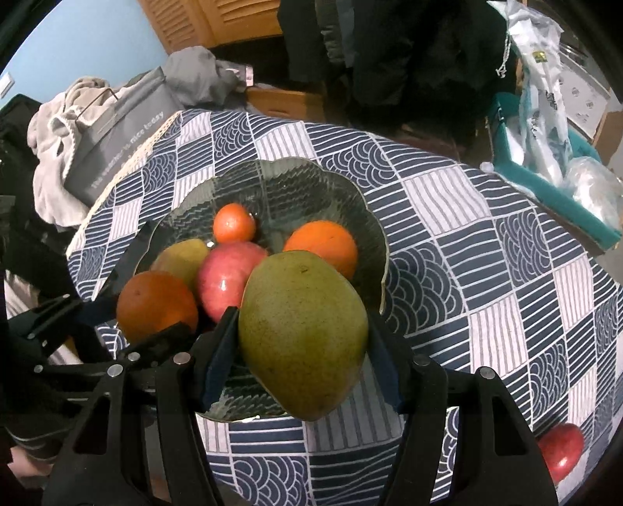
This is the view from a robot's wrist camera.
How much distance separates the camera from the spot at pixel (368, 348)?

10 cm

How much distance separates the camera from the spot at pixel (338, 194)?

22 cm

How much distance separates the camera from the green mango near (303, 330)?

9 cm

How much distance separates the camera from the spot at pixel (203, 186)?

28 cm

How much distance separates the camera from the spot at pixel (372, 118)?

62 cm

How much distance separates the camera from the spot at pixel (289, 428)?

15 cm

